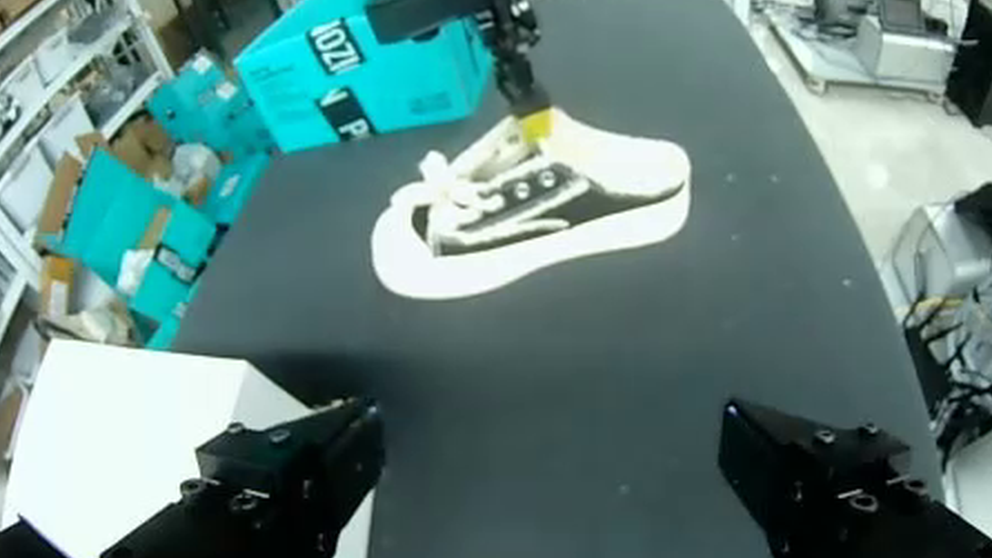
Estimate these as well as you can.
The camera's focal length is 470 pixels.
Input: From the camera's angle, does the shoebox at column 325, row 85 head right if it's pushed away from the shoe?
Output: No
Input: If a visual-servo error is the shoebox's pixel position minus the shoe's, does the x part of that error point left or right?
Output: Left
Input: Consider two claims. First: the shoe is farther from the lens than the shoebox. Second: the shoebox is farther from the lens than the shoe. Which one is correct, the first claim or the second claim?
Output: The second claim
Input: Measuring in pixels up from the bottom edge of the photo, is the shoe at a lesser height than the shoebox?
Output: Yes
Input: Someone says the shoe is farther from the camera than the shoebox. Are they right?
Output: No
